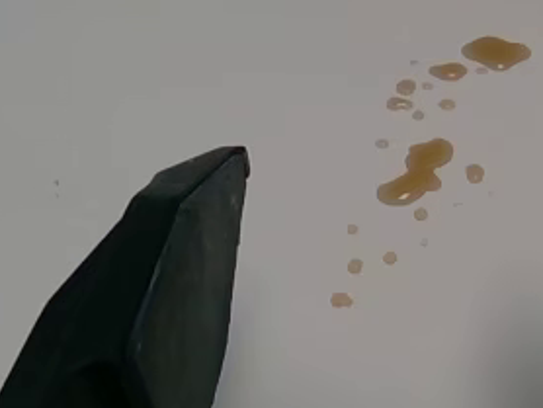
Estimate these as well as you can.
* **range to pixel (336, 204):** 228 millimetres
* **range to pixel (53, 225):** 238 millimetres
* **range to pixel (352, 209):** 225 millimetres
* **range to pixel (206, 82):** 267 millimetres
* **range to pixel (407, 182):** 229 millimetres
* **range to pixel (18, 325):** 219 millimetres
